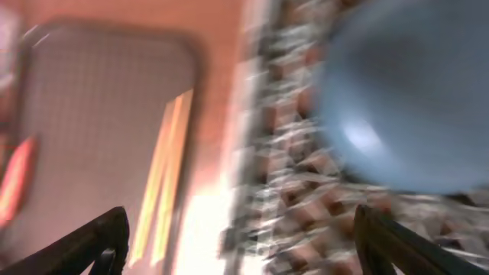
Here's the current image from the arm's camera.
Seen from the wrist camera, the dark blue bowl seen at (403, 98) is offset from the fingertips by 136 millimeters right.
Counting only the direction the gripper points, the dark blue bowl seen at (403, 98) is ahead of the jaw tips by 133 millimeters.
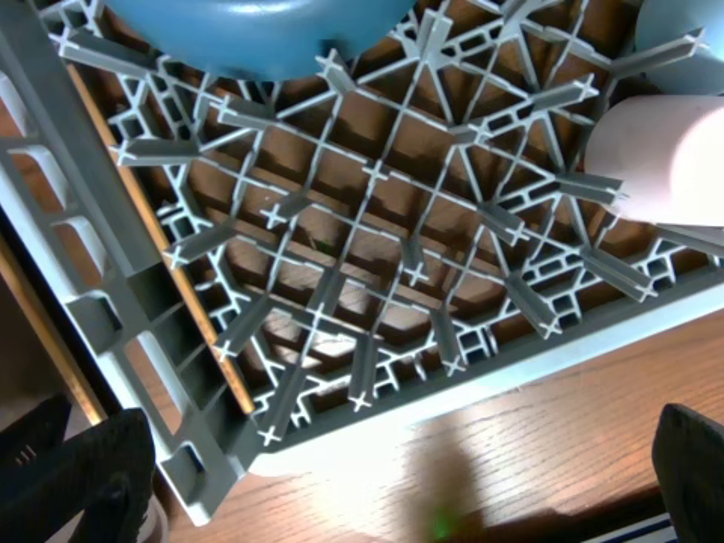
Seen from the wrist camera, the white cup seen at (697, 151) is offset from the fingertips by 129 millimeters right.
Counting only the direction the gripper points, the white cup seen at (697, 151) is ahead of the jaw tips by 148 millimeters.
